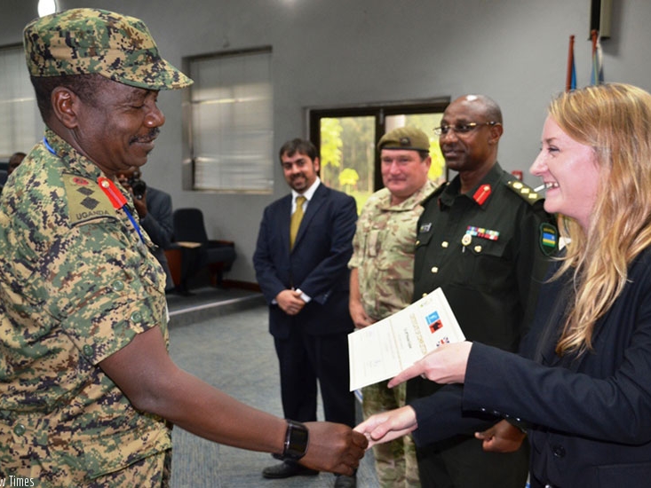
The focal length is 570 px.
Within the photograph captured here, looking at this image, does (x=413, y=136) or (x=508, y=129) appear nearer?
(x=413, y=136)

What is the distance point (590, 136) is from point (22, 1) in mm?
10123

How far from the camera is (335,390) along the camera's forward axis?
9.65 ft

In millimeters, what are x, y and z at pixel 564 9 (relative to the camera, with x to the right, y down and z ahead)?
(2010, -1977, 4782)

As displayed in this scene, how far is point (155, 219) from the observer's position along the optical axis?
4.49 metres

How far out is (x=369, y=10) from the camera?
19.2 feet

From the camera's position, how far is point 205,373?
14.2 feet

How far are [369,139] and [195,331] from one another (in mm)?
2692

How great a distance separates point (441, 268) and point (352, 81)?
4.47 metres

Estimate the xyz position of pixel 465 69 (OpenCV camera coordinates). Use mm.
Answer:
(1317, -1638, 5346)

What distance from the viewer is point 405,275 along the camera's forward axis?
8.36 ft

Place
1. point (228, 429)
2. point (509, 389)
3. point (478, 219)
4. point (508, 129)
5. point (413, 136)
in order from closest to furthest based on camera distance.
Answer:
point (509, 389)
point (228, 429)
point (478, 219)
point (413, 136)
point (508, 129)

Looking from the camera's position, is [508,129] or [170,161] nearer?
[508,129]

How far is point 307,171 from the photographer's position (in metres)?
3.15

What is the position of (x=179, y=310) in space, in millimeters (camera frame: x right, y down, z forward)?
(-1492, 678, 5876)

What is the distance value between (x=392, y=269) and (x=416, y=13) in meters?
3.87

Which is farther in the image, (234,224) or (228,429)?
(234,224)

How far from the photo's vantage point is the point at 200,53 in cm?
730

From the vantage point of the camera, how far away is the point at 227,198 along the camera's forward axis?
7.26m

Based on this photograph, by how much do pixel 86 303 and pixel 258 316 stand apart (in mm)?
5298

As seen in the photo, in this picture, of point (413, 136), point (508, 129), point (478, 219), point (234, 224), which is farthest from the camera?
point (234, 224)

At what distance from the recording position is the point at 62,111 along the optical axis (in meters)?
1.08

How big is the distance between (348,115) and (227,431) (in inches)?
213
